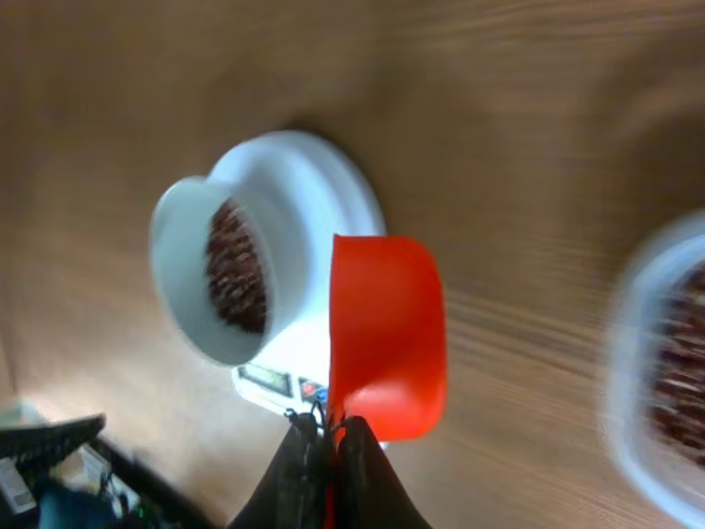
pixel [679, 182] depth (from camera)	21cm.
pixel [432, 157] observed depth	28cm.
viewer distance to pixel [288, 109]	33cm.
